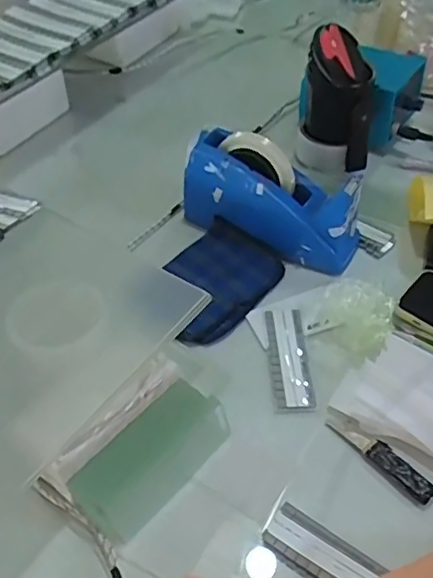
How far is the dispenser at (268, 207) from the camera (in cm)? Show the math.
Opposite edges: (184, 173), (357, 230)
Actual span ≈ 21.4 cm
Span in the image = √((357 - 184)² + (230 - 173)²) = 182 px
Focal length ≈ 580 px
Depth = focal length × actual span / span in the image = 580 × 21.4 / 182 = 68.2 cm
